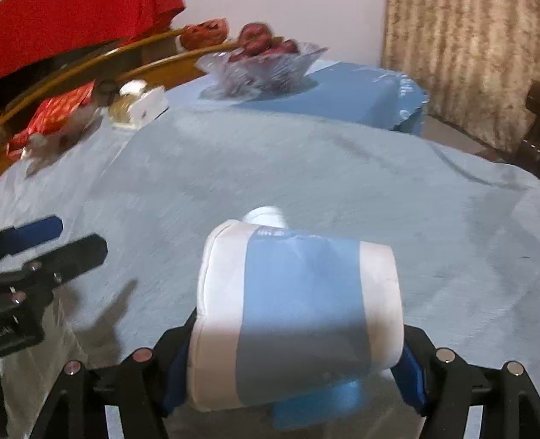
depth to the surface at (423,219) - 18 cm
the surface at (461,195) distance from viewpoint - 19 cm
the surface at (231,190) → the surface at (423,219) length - 17 cm
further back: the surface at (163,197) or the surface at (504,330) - The surface at (163,197)
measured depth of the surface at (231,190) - 24 cm
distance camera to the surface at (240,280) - 9 cm
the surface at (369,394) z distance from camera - 10 cm
